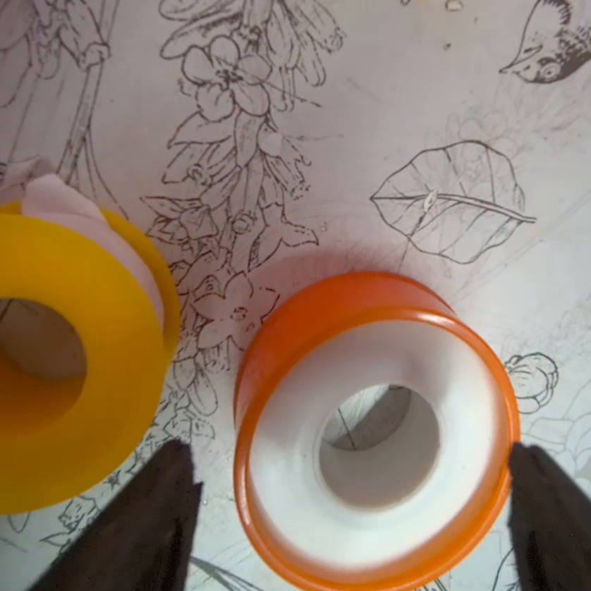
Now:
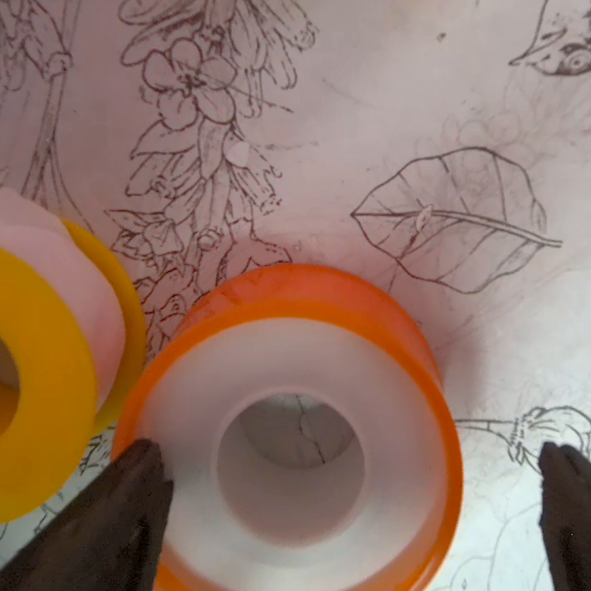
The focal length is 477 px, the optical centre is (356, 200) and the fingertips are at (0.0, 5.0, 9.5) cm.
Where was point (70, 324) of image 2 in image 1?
[138, 303]
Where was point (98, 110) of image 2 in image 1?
[135, 100]
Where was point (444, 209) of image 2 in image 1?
[447, 193]
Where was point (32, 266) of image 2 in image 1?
[100, 250]
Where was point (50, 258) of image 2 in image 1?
[108, 241]
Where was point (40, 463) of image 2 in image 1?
[104, 439]
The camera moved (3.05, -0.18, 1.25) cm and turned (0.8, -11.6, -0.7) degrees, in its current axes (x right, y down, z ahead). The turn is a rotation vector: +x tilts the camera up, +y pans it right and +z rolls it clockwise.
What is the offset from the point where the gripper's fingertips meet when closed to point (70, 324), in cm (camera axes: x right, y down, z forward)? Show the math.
Same point in image 1: (138, 303)
Lens distortion: small
With the camera's turn undone = (138, 303) rotated by (-0.8, 11.6, 0.7) degrees = (245, 301)
Disparity in x = 245 - 70 = 175 px
Pixels from centre = 245 - 356 = -111 px
Depth = (focal length * move right - pixels from centre * move ahead) / disparity = (477 * 3.05 - (-111) * 1.25) / 175 = (1454.85 - (-138.75)) / 175 = 1593.6 / 175 = 9.1 cm
Right of the camera: about -5.4 cm
Down from the camera: about 2.2 cm
From the fingertips = (right, down, depth) - fingertips = (-5.4, 2.2, 9.1) - (0.0, 5.0, 9.5) = (-5.4, -2.8, -0.4) cm
Would closing now pinch that exact spot? no
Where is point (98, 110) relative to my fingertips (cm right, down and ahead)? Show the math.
Same point in image 1: (135, 100)
Lens distortion: small
With the camera's turn undone = (135, 100) rotated by (-0.8, 11.6, 0.7) degrees = (245, 112)
Disparity in x = 245 - 98 = 147 px
Pixels from centre = 245 - 356 = -111 px
Depth = (focal length * move right - pixels from centre * move ahead) / disparity = (477 * 3.05 - (-111) * 1.25) / 147 = (1454.85 - (-138.75)) / 147 = 1593.6 / 147 = 10.8 cm
Right of the camera = (x - centre x) * depth / focal length = (98 - 356) * 10.8 / 477 = -5.8 cm
Down from the camera = (y - centre y) * depth / focal length = (110 - 200) * 10.8 / 477 = -2.0 cm
From the fingertips = (right, down, depth) - fingertips = (-5.8, -2.0, 10.8) - (0.0, 5.0, 9.5) = (-5.8, -7.0, 1.3) cm
Would closing now pinch that exact spot? no
